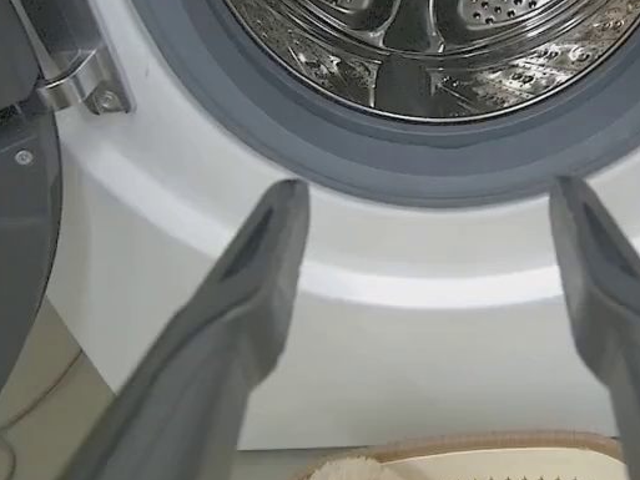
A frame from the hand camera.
Is the spot at (92, 336) further away from the camera than the spot at (197, 222)? yes
Depth-wise, how much farther is the spot at (164, 286) than the spot at (110, 102)? 3.5 inches
Now find how far the spot at (132, 81) is from the spot at (110, 102). 0.7 inches
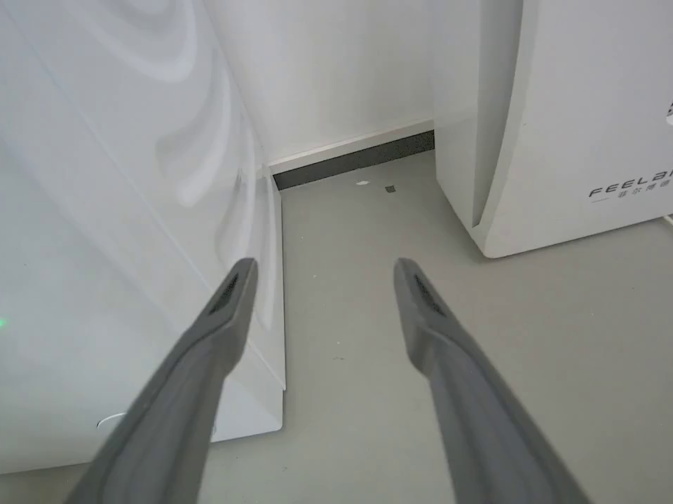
Is the spot at (664, 465) further away from the camera than the spot at (130, 108)? yes
Depth-wise, how much farther is the spot at (351, 28) than the spot at (58, 382)? 12.0 inches
Now find how far the spot at (664, 465) is from the spot at (50, 436). 22.9 inches
